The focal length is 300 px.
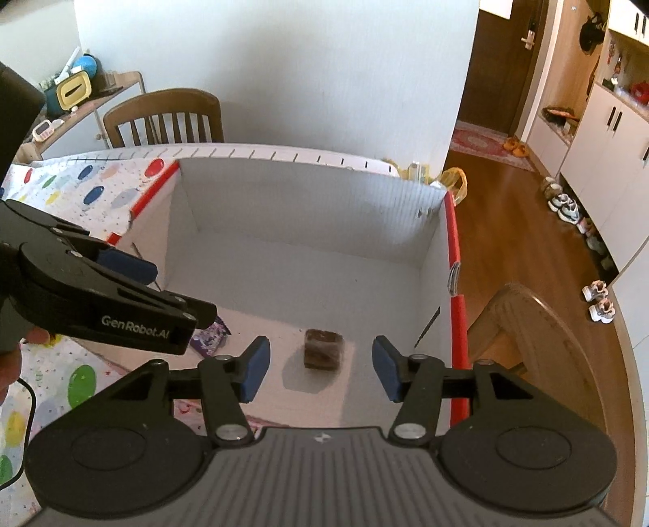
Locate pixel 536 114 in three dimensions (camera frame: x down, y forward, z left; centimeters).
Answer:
(-135.4, 185.9, -184.2)

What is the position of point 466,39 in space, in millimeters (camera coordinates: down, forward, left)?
(-769, 697, -480)

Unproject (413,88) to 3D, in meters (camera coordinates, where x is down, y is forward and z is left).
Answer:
(-0.644, 0.896, -0.324)

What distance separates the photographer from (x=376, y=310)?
289 mm

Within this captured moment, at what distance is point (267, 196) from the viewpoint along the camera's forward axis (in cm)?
29.7

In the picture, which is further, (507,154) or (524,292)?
(507,154)

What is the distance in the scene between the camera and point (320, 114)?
1035 millimetres

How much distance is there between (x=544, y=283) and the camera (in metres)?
1.237

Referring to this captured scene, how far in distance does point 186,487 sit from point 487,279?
1453mm

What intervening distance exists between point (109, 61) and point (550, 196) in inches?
105.04

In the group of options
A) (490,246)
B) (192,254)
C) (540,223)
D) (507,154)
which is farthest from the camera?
(507,154)

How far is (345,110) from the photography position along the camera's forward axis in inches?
39.75

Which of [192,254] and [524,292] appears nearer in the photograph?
[524,292]

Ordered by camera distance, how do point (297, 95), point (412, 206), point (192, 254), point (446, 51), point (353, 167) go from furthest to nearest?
point (297, 95), point (446, 51), point (353, 167), point (192, 254), point (412, 206)

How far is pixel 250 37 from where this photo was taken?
80.7 centimetres

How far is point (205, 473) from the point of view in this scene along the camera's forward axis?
0.042 metres

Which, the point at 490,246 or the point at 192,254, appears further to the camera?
the point at 490,246

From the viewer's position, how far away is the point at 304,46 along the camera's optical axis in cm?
82.8

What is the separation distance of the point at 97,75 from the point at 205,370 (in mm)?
1491

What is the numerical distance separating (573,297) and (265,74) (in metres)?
1.754

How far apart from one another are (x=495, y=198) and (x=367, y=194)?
178.7 cm

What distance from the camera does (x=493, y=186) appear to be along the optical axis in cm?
173.2

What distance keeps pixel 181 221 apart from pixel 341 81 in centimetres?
89.2
